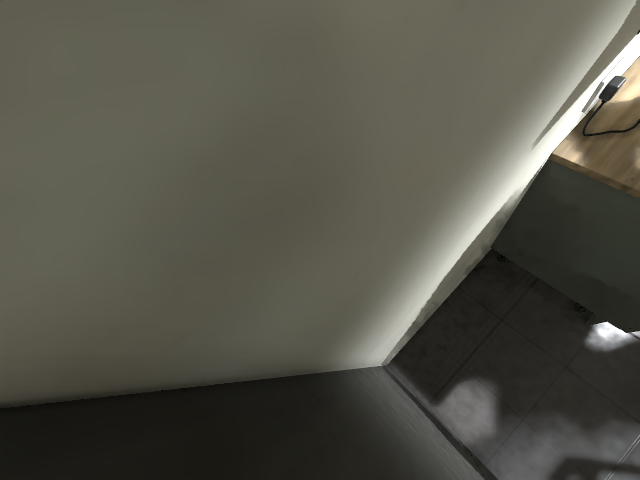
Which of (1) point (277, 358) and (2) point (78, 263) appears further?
(1) point (277, 358)

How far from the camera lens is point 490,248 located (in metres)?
1.511

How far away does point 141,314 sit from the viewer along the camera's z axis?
0.397ft

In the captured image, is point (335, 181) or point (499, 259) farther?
point (499, 259)

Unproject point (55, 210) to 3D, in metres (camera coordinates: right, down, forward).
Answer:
(-0.071, -0.008, 0.077)

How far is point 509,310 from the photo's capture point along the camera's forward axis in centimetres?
142.6

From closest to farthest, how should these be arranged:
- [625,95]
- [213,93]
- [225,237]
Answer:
1. [213,93]
2. [225,237]
3. [625,95]

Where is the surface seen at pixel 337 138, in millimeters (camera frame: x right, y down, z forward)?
(8, -49, 138)

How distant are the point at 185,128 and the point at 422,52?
12.3 cm

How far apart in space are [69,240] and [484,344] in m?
1.665

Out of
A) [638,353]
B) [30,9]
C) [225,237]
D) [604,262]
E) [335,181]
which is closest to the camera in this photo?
[30,9]

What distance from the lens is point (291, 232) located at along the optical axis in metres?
0.160

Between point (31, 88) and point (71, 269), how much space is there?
5.3 centimetres

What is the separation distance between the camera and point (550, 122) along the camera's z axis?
1.626ft

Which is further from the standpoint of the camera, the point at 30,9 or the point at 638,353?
the point at 638,353

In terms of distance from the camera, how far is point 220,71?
0.277 feet

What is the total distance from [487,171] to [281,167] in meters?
0.372

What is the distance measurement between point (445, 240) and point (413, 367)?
118.7cm

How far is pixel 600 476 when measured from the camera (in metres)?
1.126

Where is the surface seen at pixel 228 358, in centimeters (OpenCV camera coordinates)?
(-6.4, 8.3, 20.1)

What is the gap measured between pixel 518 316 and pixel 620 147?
37.08 inches

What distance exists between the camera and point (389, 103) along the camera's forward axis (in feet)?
0.491

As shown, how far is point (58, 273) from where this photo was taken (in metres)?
0.088
